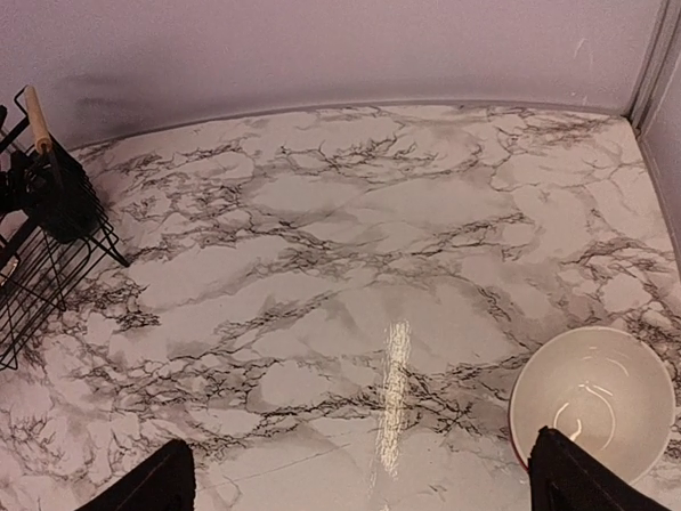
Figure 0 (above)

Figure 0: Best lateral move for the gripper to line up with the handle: left.
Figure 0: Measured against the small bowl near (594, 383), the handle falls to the left in the image.
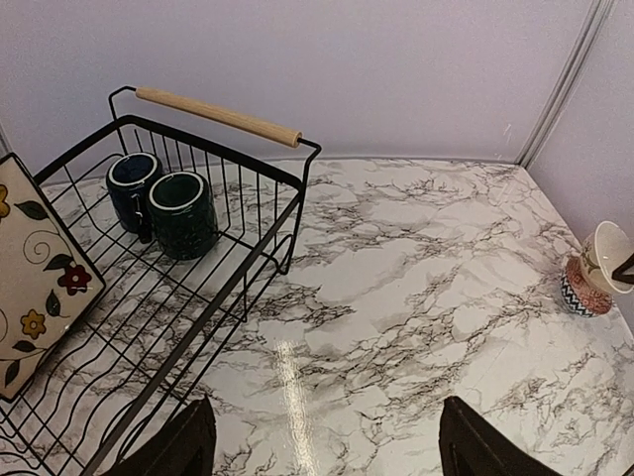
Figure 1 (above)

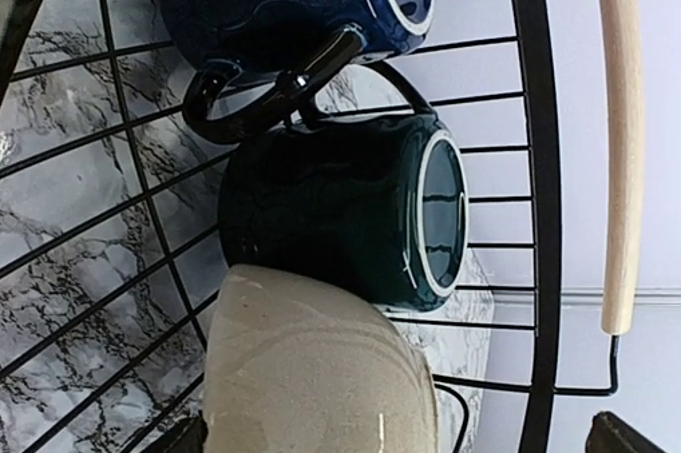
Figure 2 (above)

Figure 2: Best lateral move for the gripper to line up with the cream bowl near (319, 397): left.
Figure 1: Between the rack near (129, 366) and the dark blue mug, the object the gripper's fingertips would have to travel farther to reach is the dark blue mug.
